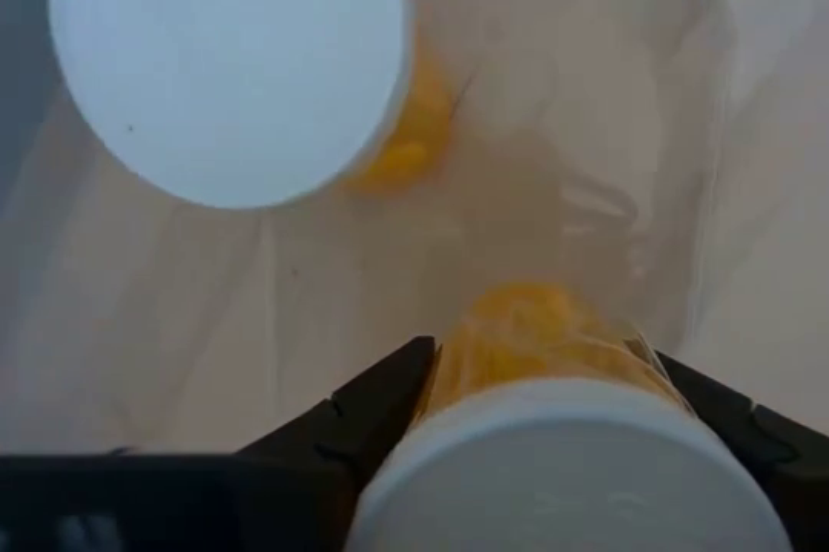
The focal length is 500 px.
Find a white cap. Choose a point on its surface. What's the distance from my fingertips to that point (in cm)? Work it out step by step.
Where the fingertips would meet: at (534, 367), depth: about 11.0 cm
White cap: at (237, 92), depth: about 5.9 cm
Ahead = object depth - fingertip depth = 5.9 - 11.0 = -5.1 cm
Right of the fingertips: about -4.0 cm
Down from the fingertips: about -4.2 cm
Straight-line distance = sqrt(ahead^2 + right^2 + down^2) = sqrt((-5.1)^2 + (-4.0)^2 + (-4.2)^2) = 7.7 cm
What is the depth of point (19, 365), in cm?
14.5
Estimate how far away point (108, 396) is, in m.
0.146
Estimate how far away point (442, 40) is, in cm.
12.4
